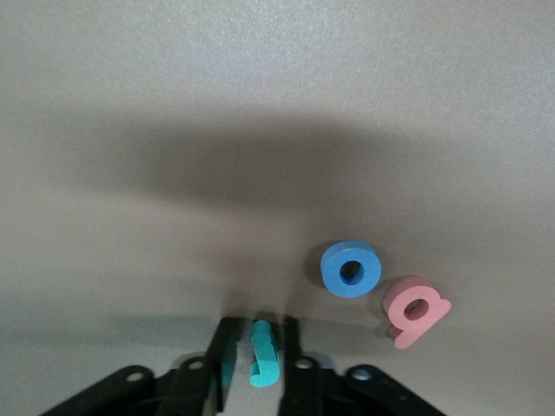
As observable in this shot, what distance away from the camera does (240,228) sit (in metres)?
0.139

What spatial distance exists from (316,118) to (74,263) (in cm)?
11.7

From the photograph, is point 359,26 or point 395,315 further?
point 395,315

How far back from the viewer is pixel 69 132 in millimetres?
124

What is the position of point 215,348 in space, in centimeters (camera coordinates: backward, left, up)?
(-13.2, 2.5, -5.4)

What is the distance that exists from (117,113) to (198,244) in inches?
2.32

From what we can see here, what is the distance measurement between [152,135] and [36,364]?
127 mm

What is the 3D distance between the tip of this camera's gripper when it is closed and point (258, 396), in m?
0.033

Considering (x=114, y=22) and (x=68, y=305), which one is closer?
(x=114, y=22)

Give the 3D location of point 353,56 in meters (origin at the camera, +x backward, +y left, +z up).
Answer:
(-0.119, -0.026, 0.055)

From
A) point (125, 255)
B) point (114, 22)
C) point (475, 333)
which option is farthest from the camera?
point (475, 333)

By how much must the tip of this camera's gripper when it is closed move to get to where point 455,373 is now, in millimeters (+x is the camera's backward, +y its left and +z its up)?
(-7, -101, -21)

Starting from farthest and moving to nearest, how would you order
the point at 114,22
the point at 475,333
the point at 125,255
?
the point at 475,333
the point at 125,255
the point at 114,22

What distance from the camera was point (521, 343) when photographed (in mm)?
166

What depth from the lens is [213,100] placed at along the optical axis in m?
0.122

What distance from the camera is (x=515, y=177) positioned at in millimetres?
136

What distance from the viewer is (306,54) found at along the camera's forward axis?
0.386ft

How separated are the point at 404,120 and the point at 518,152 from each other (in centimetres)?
4.9

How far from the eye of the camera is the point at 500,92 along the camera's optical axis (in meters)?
0.125

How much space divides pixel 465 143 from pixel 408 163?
0.075ft

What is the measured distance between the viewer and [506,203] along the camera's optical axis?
5.50 inches

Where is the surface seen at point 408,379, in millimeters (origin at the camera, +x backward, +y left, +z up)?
(-171, -66, -86)

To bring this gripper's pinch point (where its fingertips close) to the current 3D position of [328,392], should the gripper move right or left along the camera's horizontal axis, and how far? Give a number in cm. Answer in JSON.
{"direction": "right", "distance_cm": 2.6}

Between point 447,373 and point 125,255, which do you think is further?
point 447,373

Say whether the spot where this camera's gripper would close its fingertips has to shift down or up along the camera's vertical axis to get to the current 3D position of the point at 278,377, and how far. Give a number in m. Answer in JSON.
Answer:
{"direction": "down", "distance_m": 0.020}

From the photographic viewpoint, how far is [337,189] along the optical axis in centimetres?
13.5

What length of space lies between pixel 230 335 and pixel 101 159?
0.090 m
